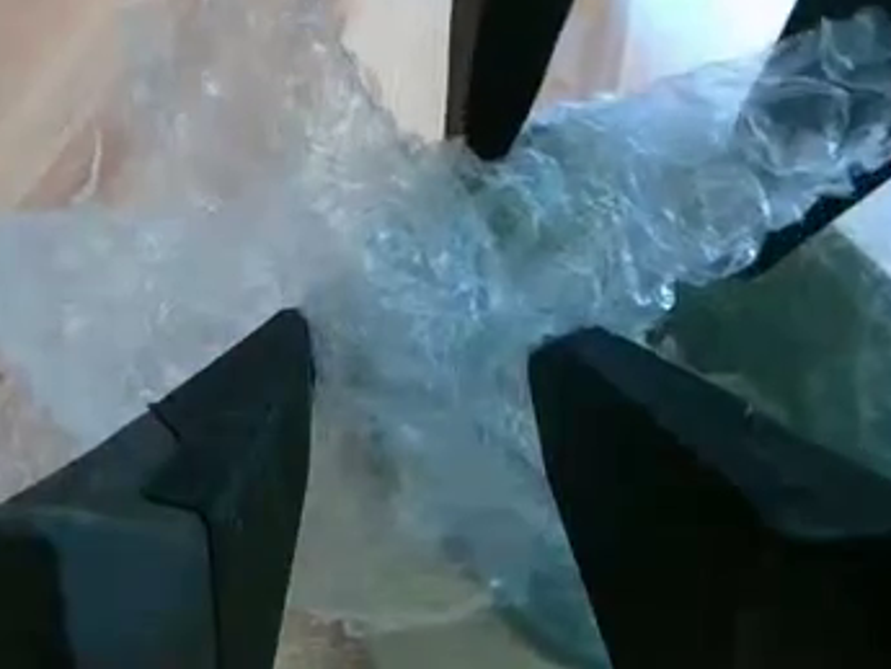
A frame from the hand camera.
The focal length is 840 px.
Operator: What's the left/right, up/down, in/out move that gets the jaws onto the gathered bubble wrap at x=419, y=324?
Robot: Seen from the gripper's frame, the fingertips reach the gathered bubble wrap at x=419, y=324 by moving 0.1 inches right, 0.0 inches up and 0.4 inches forward.
